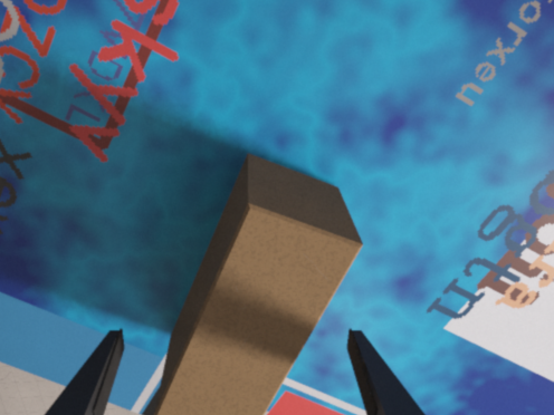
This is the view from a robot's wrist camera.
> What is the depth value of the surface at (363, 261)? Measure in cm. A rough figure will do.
That's 17 cm.
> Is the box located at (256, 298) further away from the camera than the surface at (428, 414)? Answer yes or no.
no
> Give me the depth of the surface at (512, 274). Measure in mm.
175 mm, roughly.
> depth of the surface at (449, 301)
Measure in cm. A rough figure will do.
That's 18 cm.
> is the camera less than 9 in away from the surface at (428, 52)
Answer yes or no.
yes
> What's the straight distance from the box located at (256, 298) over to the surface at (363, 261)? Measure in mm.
Approximately 55 mm.
